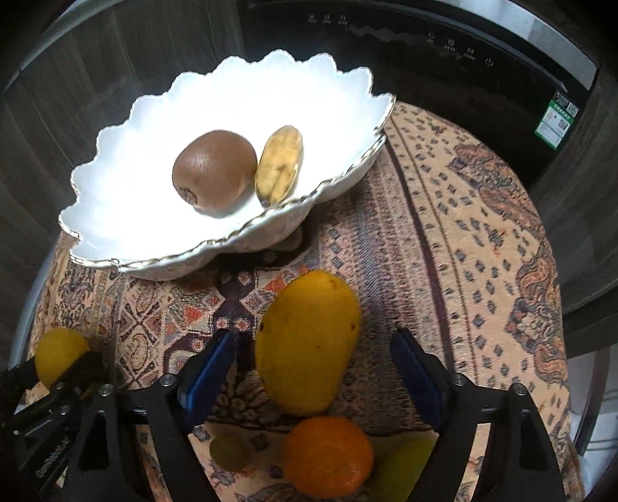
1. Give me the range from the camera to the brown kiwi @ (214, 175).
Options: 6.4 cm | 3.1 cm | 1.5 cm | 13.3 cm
13.3 cm
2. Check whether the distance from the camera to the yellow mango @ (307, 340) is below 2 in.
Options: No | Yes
No
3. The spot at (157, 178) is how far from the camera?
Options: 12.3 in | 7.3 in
7.3 in
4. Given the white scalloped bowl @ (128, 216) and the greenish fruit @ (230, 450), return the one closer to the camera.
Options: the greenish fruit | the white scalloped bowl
the greenish fruit
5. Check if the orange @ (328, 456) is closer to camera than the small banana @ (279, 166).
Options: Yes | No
Yes
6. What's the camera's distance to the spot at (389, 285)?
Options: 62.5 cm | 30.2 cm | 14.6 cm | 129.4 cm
14.6 cm
